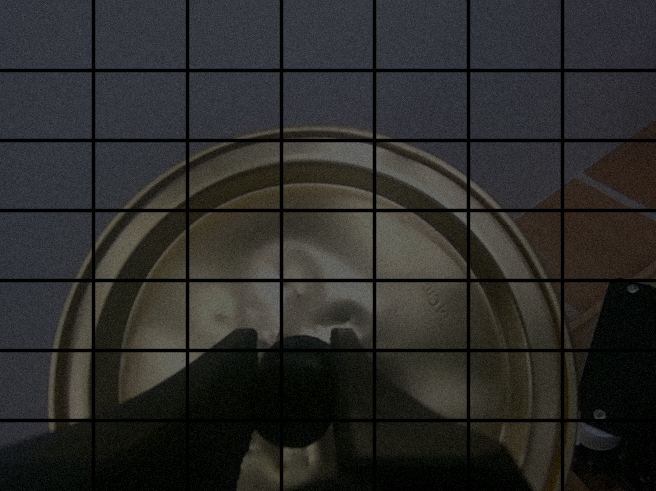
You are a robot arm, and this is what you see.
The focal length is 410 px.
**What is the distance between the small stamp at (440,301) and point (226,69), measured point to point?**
around 0.203 m

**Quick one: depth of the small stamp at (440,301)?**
around 0.142 m

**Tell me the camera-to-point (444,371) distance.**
around 0.138 m

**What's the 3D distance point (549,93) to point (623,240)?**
around 0.201 m

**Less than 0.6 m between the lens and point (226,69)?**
yes

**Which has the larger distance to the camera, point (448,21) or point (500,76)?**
point (500,76)

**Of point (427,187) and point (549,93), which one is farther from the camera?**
point (549,93)

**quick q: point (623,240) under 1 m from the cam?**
yes

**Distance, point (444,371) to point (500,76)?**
around 0.331 m

